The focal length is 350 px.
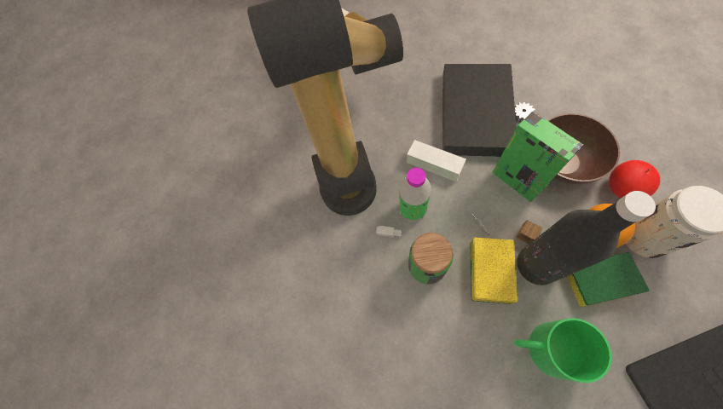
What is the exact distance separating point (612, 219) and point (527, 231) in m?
0.25

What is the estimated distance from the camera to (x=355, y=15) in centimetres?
69.5

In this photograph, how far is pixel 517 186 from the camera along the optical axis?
0.70 meters

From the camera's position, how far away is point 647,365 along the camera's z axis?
573 mm

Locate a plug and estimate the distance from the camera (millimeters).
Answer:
[388,231], 699 millimeters

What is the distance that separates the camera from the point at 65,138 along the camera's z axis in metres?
0.88

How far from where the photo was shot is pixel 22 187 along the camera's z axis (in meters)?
0.84

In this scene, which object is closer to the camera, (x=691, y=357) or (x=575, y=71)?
(x=691, y=357)

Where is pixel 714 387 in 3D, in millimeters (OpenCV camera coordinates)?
(550, 285, 553)

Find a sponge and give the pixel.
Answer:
[608, 280]

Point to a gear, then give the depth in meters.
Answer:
(523, 111), 0.776 meters

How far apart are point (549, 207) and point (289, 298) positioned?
1.765 ft

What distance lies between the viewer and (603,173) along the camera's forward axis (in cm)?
67.3

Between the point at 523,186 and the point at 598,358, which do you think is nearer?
the point at 598,358

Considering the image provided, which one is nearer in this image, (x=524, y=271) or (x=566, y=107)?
(x=524, y=271)

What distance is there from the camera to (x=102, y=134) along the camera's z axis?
87.5 centimetres

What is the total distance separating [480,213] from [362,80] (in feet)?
1.39

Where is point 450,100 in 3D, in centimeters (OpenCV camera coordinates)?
(19.4, -22.5, 77.1)

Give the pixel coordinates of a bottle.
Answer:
[414, 195]

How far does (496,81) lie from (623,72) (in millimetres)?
297

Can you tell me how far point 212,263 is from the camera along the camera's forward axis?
72.1 cm
